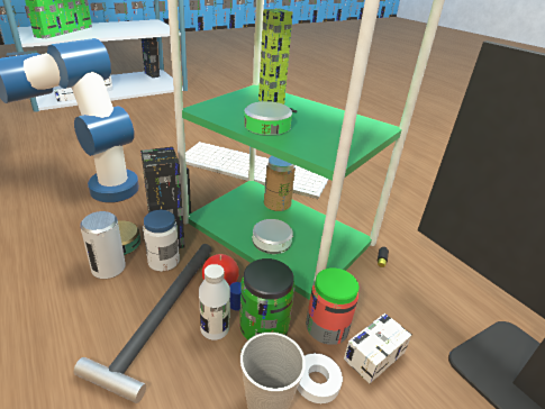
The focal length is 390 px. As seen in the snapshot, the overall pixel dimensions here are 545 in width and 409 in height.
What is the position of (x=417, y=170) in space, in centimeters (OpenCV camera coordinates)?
(43.4, -10.4, 121.2)

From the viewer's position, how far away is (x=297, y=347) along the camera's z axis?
0.54 metres

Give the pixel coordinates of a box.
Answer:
(377, 347)

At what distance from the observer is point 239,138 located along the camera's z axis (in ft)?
2.25

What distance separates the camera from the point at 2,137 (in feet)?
3.96

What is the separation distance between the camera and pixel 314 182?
3.531 ft

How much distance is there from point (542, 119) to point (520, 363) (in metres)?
0.39

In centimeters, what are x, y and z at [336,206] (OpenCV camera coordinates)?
(9.8, 0.2, 61.0)

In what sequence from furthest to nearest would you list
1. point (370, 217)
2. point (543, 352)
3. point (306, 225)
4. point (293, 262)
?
point (370, 217), point (306, 225), point (293, 262), point (543, 352)

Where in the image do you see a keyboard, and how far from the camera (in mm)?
[238,167], 1113 mm

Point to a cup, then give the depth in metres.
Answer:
[271, 371], 0.584 metres

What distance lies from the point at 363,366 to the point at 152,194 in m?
0.47

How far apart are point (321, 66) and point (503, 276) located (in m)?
1.73

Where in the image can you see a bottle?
(214,303)

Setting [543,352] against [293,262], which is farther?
[293,262]

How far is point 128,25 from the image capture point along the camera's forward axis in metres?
1.62

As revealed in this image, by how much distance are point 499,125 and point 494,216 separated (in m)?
0.14

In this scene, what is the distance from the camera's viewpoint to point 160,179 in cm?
72.5

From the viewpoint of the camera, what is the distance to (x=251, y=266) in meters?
0.63

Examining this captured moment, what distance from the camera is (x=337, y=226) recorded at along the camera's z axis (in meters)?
0.92
